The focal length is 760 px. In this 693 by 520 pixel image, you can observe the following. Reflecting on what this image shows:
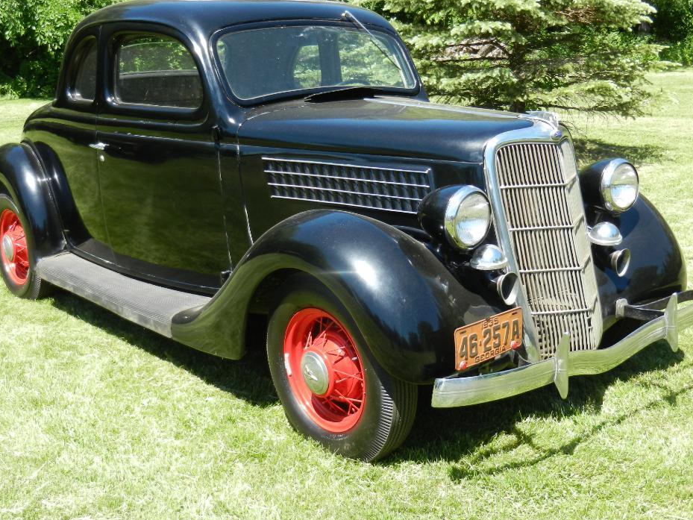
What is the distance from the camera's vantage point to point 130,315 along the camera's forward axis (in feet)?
13.0

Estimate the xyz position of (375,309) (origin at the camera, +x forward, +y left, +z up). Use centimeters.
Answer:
(278, -11, -18)

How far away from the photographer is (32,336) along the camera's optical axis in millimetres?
4513

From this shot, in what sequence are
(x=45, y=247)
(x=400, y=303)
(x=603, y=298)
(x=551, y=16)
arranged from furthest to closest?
(x=551, y=16) → (x=45, y=247) → (x=603, y=298) → (x=400, y=303)

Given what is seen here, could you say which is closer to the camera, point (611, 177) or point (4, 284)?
point (611, 177)

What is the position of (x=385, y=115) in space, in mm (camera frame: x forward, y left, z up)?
(3547, -180, 672)

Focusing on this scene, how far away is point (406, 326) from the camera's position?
9.05ft

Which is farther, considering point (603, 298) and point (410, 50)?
point (410, 50)

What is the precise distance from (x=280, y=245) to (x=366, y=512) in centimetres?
107

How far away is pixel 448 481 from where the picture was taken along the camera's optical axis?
2966 mm

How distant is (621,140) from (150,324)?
10.4 meters

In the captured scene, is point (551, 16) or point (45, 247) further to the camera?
point (551, 16)

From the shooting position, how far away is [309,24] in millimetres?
4245

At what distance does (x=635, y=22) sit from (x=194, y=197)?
744 centimetres

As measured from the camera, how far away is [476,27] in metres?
8.94

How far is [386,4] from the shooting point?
382 inches

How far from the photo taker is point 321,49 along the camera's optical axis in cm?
423

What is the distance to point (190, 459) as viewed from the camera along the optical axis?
315 cm

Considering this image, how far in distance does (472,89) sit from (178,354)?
21.1ft

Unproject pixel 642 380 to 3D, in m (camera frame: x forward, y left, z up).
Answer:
(3.79, -1.46, -0.59)

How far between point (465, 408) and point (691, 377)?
1.18 metres

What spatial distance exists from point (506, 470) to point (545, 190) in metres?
1.16

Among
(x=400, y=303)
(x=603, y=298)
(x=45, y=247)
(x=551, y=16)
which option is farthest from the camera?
(x=551, y=16)
